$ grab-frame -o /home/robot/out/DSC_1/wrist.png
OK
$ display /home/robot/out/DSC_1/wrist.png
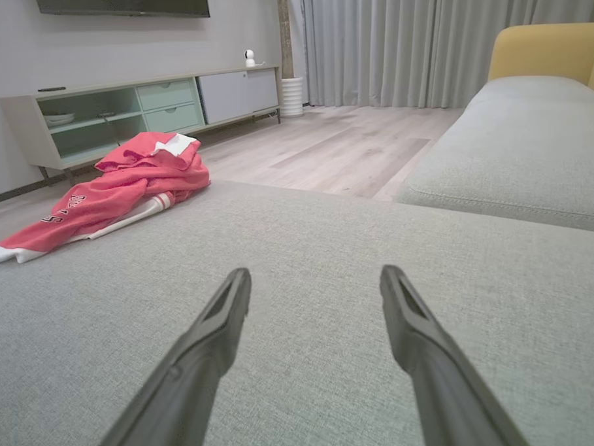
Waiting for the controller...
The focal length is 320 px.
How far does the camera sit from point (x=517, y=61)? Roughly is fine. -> ~223 cm
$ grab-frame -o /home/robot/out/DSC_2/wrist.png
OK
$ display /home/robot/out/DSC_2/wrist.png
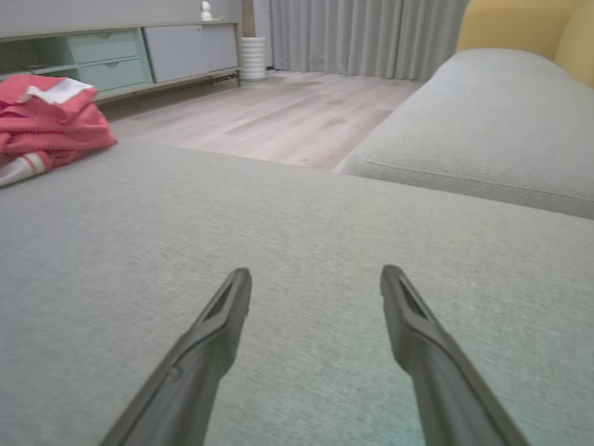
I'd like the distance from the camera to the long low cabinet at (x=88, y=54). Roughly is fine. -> ~184 cm
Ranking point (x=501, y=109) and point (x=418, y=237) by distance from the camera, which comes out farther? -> point (x=501, y=109)
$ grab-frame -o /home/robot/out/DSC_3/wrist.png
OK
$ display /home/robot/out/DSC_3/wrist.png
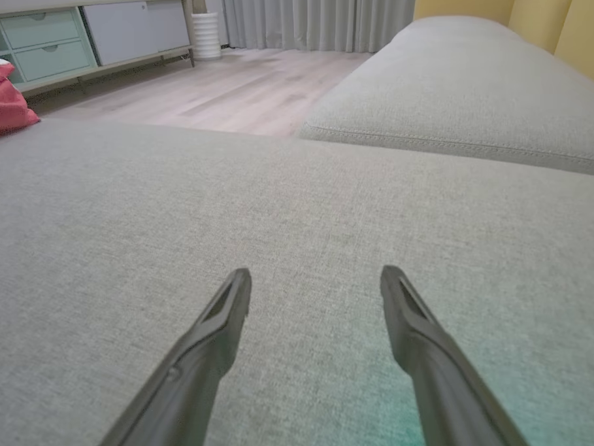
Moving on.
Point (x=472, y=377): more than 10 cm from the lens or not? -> no
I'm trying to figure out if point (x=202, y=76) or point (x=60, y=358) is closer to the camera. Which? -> point (x=60, y=358)
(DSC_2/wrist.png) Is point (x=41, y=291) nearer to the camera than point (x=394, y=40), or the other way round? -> point (x=41, y=291)
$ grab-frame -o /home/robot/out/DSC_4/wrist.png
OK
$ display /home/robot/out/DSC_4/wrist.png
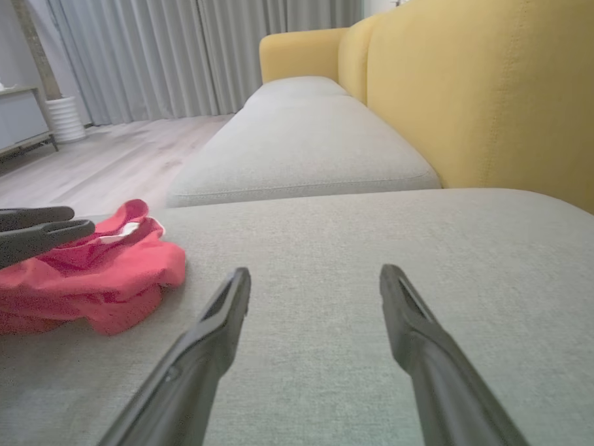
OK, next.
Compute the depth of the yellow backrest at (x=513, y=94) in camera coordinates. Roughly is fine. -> ~48 cm
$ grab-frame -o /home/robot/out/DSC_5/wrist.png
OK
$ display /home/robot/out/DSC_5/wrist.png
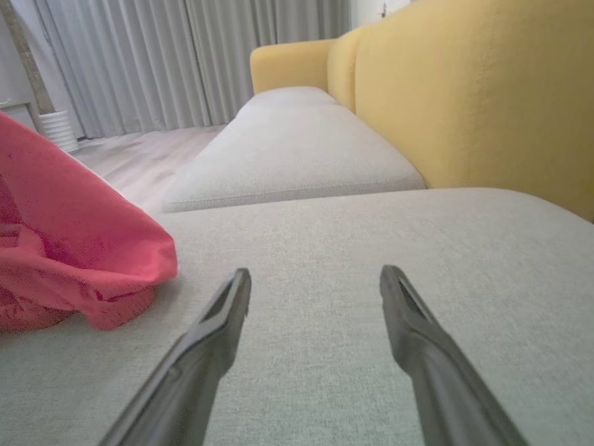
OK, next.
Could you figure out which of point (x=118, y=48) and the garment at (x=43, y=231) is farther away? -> point (x=118, y=48)
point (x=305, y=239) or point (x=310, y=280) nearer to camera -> point (x=310, y=280)
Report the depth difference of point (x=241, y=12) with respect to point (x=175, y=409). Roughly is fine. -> ~325 cm
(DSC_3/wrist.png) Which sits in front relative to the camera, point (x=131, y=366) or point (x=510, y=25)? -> point (x=131, y=366)
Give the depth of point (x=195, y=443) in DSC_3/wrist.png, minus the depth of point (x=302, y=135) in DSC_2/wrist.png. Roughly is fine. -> -170 cm
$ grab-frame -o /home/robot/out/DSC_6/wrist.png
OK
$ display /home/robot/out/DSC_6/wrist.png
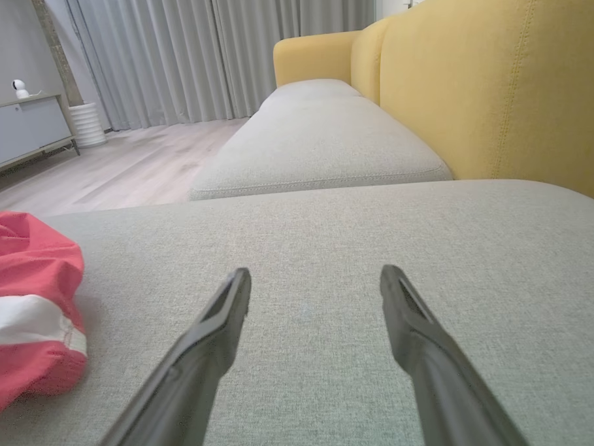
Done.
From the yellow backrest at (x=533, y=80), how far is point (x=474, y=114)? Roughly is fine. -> ~11 cm
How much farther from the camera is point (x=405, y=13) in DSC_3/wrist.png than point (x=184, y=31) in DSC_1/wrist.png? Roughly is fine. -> 46 cm
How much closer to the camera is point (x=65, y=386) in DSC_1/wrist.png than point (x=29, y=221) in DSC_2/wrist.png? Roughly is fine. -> 5 cm
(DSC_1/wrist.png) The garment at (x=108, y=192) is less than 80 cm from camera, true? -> yes
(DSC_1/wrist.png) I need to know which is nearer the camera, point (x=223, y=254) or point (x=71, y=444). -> point (x=71, y=444)
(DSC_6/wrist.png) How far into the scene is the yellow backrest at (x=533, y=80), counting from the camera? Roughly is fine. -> ~49 cm
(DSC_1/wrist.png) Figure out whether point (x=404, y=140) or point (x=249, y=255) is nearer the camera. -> point (x=249, y=255)
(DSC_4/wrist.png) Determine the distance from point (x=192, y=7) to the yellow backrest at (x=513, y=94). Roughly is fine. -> ~362 cm
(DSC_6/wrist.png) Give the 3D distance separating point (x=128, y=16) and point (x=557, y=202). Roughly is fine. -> ~415 cm
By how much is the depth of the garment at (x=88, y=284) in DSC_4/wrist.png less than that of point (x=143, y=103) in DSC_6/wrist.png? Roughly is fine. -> 355 cm
